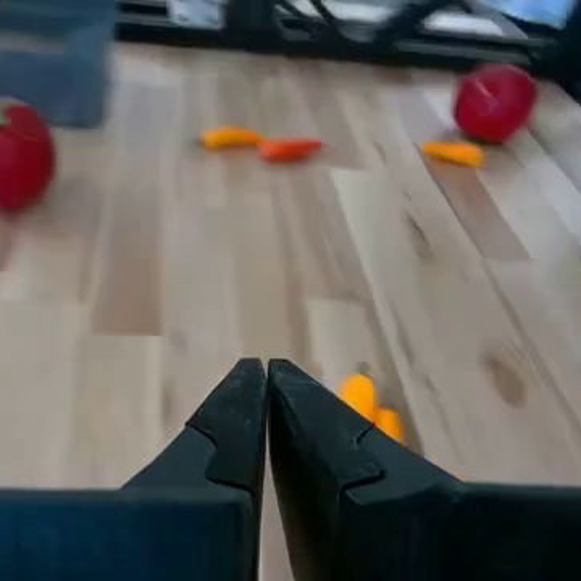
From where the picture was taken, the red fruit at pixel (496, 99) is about 0.446 m away.
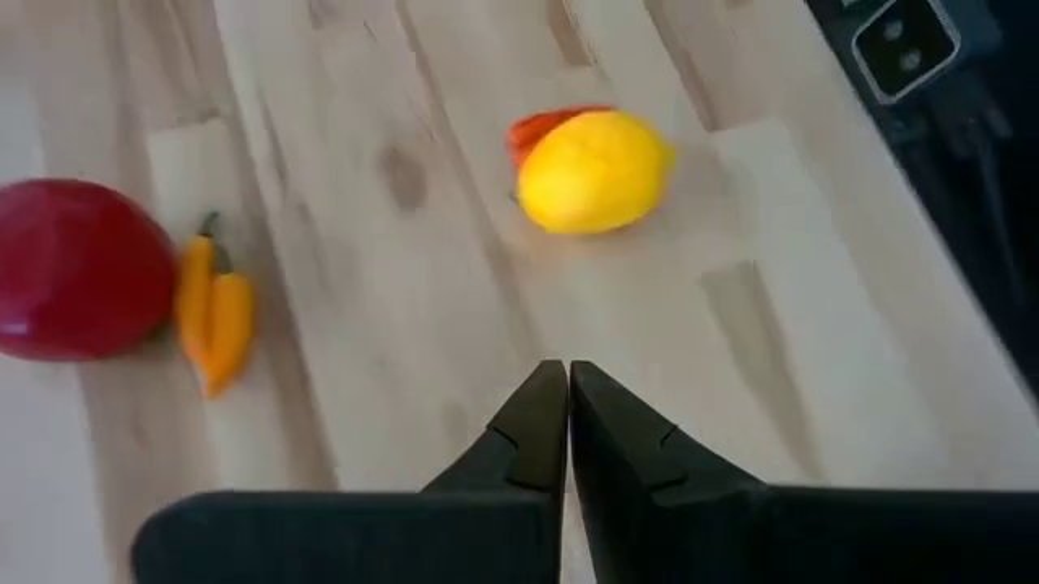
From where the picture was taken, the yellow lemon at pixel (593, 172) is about 0.212 m away.
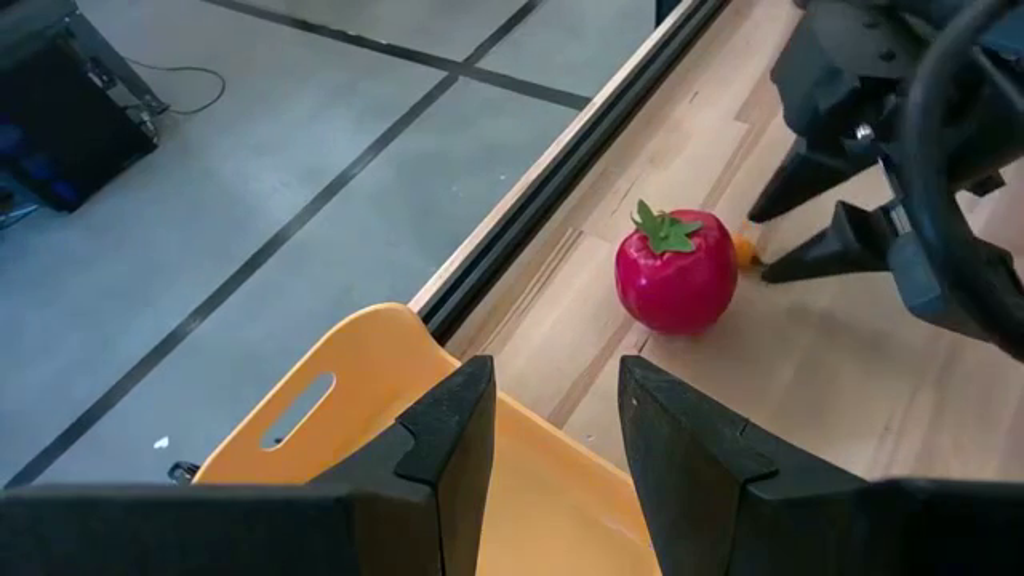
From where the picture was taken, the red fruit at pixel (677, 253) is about 0.262 m away.
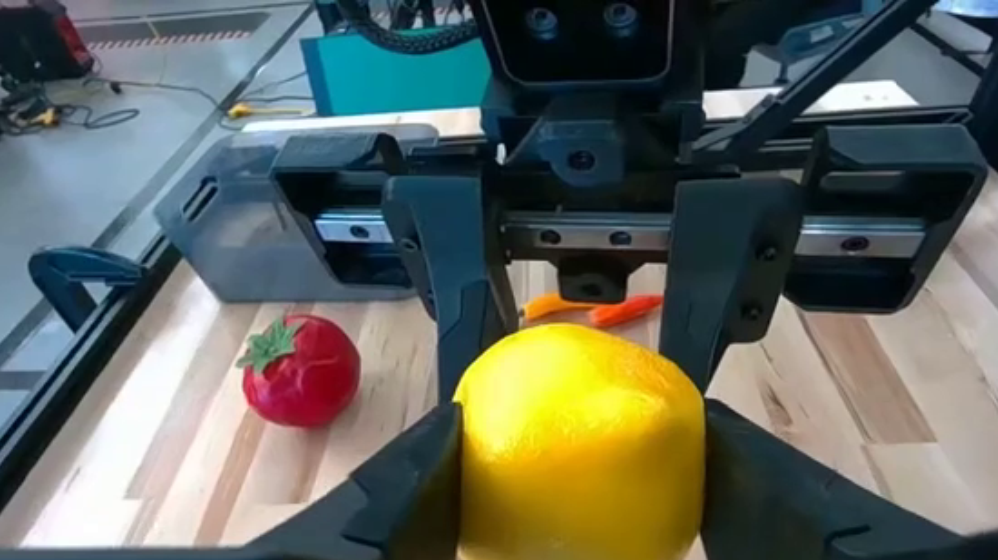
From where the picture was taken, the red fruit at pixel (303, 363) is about 0.333 m away.
